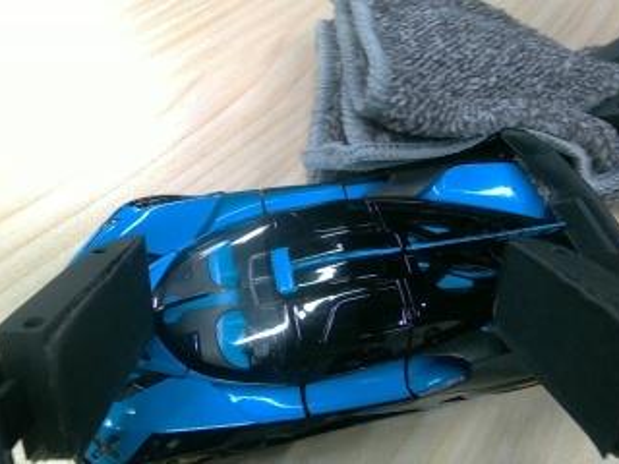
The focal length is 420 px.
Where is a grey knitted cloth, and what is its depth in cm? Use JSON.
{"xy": [440, 72], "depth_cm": 12.9}
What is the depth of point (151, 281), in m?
0.105
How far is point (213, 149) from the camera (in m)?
0.160
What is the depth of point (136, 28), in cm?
19.9
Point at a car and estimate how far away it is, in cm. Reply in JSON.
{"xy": [320, 283], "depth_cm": 9.4}
